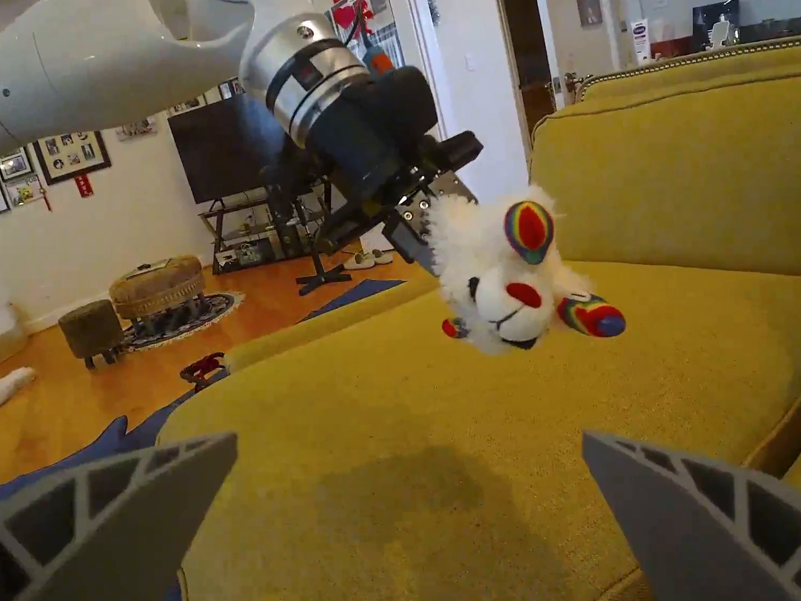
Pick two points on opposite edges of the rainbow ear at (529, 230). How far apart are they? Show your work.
Physical span ≈ 2.9 cm
Edge pixels: (529, 200), (529, 264)
Apparent span = 264 - 200 = 64 px
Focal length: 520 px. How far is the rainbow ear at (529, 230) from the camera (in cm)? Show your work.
Depth = focal length · physical span / apparent span = 520 · 2.9 / 64 = 23.6 cm
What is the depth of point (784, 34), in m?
1.632
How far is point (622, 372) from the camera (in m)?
0.447
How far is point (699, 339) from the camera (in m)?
0.458
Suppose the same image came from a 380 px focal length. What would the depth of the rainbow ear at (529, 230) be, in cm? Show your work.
Depth = focal length · physical span / apparent span = 380 · 2.9 / 64 = 17.2 cm
